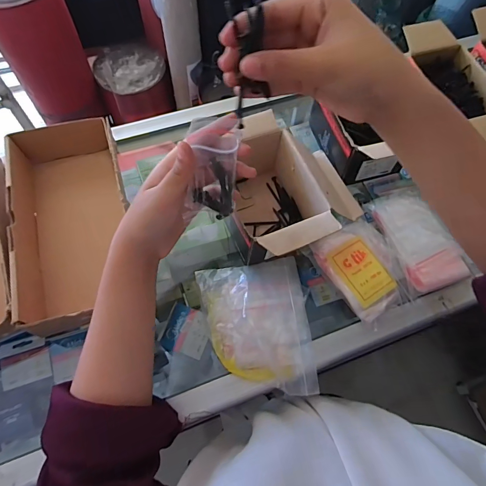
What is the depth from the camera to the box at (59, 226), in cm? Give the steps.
Opposite edges: (59, 124), (68, 330)
True span across the view: about 23.6 cm
Apparent span = sqrt((68 - 59)^2 + (330 - 124)^2) = 206 px
Focal length: about 360 px
Distance = focal length * true span / apparent span = 360 * 23.6 / 206 = 41.2 cm
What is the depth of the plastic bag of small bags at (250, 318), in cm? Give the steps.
Opposite edges: (267, 261), (291, 395)
True span across the view: about 14.4 cm
Apparent span = sqrt((291 - 267)^2 + (395 - 261)^2) = 136 px
Distance = focal length * true span / apparent span = 360 * 14.4 / 136 = 38.1 cm
